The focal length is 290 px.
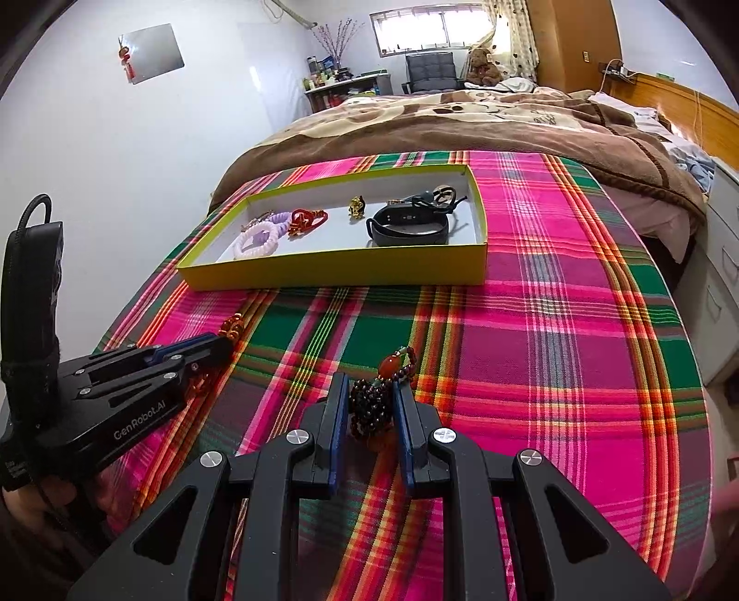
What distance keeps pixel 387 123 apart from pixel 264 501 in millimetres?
946

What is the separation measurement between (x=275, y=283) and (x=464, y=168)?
0.708ft

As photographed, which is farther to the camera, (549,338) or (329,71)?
(329,71)

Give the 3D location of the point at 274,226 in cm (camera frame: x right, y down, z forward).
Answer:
(-9.5, -8.6, 27.3)

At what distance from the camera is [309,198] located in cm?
31.6

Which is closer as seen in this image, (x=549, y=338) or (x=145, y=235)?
(x=549, y=338)

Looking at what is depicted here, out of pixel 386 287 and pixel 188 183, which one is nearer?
pixel 386 287

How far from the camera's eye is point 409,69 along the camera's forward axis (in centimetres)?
195.3

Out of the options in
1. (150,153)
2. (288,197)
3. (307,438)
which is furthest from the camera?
(150,153)

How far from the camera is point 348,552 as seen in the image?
0.298ft

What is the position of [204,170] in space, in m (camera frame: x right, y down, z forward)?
(-0.986, -0.845, 1.368)

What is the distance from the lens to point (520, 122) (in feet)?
2.204

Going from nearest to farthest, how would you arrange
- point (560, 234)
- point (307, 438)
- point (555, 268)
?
point (307, 438) < point (555, 268) < point (560, 234)

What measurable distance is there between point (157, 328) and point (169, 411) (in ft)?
0.610

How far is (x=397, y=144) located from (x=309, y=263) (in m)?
0.647

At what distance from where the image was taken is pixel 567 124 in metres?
0.678

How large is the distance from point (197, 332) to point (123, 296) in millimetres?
1316

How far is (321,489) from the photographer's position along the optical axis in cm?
6.3

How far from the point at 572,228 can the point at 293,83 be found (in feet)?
9.143

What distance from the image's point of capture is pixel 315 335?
183mm

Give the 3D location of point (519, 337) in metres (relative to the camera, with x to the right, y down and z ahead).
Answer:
(0.088, 0.016, 0.147)

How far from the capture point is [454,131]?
65.8 centimetres

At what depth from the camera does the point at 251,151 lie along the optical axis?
851 millimetres
